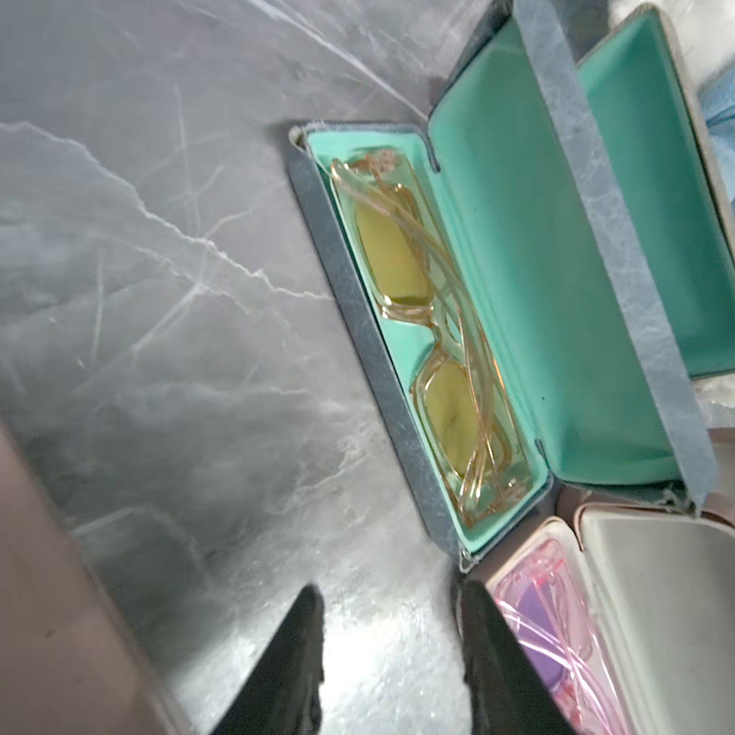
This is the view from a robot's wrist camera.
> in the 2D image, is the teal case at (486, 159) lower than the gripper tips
No.
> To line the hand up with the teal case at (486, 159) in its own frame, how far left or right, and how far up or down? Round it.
The gripper should go 0.03m to the right and 0.08m up.
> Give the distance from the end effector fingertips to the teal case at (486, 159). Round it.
0.15m from the fingertips.
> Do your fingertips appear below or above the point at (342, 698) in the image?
The fingertips appear above the point at (342, 698) in the image.
